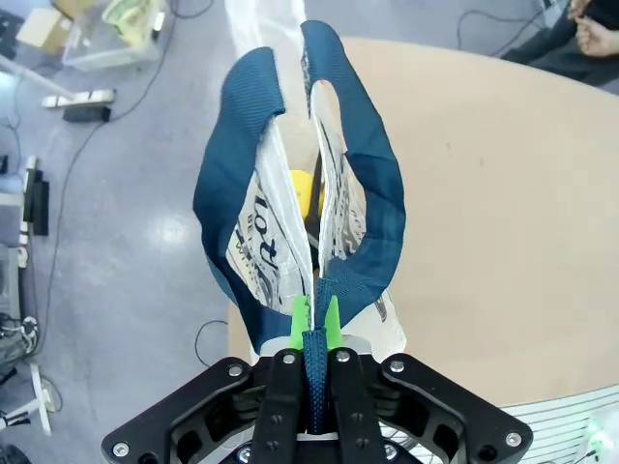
Please tell me the depth of the point at (185,169) as seen from the camera. (in feet) A rough figure will do.
Answer:
5 ft
Please tell me the depth of the point at (194,159) as seen from the camera. (in feet) A rough figure will do.
Answer:
5 ft
Please tell me the depth of the point at (132,180) as seen from the camera. (in feet) A rough figure will do.
Answer:
5 ft
Please tell me the depth of the point at (114,119) as seen from the camera. (in feet) A rough figure will do.
Answer:
5 ft
How far off is the point at (114,119) from the point at (576,335)? (in feet) A rough figure will do.
Answer:
6 ft
